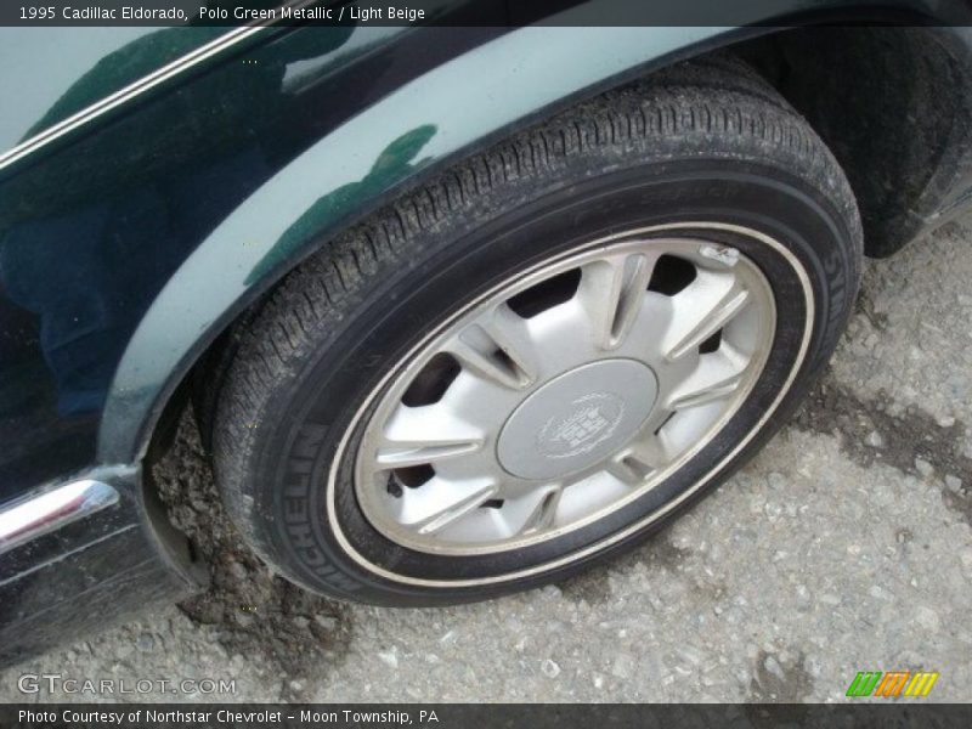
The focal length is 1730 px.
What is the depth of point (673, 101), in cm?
141.7
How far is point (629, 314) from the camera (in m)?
1.551
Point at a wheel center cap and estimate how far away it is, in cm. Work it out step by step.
Location: (577, 419)
Edges: (501, 463), (654, 374)
Size in the image = √((654 − 501)² + (463 − 374)²) = 177 px
True size ≈ 16.7 cm
Depth = focal length × true size / size in the image = 1730 × 16.7 / 177 = 163.2 cm
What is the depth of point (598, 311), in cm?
153.1
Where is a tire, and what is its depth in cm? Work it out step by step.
Location: (476, 259)
Edges: (243, 531), (831, 162)
Size in the image = √((831 − 243)² + (531 − 162)²) = 694 px
True size ≈ 60.6 cm
Depth = focal length × true size / size in the image = 1730 × 60.6 / 694 = 151.1 cm
